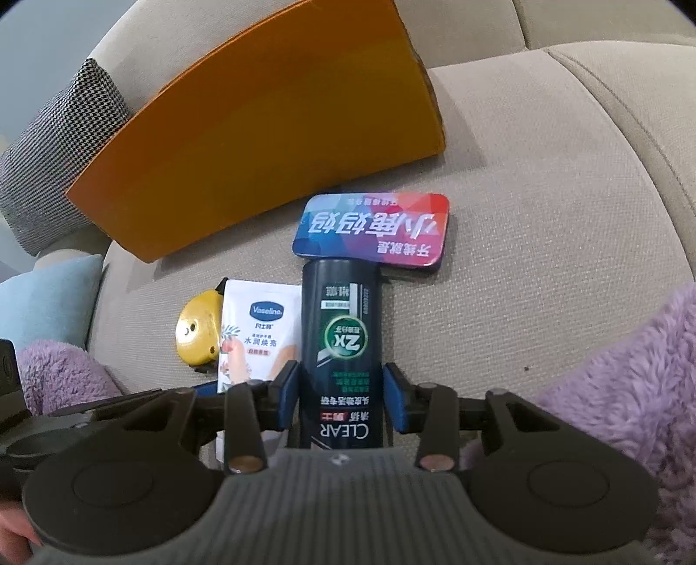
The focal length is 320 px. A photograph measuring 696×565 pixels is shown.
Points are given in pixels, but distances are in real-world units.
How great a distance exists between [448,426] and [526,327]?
3.25 inches

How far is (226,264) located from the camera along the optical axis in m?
0.239

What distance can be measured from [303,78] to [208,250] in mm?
167

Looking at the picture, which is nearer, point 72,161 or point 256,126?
point 256,126

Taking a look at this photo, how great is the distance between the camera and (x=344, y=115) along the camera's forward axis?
156 millimetres

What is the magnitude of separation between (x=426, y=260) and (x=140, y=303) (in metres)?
0.277

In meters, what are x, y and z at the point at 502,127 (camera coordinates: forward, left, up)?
(0.176, -0.107, 0.109)

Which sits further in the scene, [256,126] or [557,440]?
[256,126]

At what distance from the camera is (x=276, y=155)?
18.0cm

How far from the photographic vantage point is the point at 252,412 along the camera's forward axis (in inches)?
3.17

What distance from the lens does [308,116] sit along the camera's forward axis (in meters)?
0.156

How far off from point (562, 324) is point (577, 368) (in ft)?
0.071

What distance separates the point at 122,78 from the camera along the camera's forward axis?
0.320 m

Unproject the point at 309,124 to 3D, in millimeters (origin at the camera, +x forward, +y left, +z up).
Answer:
(161, 16, 91)

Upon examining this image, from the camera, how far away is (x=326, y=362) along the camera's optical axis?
0.413 ft

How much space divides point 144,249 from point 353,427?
0.793ft

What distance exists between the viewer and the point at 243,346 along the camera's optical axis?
0.542 feet

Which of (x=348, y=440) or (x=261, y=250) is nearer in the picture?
(x=348, y=440)

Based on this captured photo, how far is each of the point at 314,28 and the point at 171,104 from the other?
8.7 centimetres

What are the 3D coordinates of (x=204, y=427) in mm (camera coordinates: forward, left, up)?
(85, 39, -39)

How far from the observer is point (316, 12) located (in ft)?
0.345

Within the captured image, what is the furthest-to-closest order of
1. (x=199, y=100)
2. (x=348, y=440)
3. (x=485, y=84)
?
(x=485, y=84) → (x=199, y=100) → (x=348, y=440)

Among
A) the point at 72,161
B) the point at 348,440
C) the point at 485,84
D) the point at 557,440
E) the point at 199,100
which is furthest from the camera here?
the point at 72,161
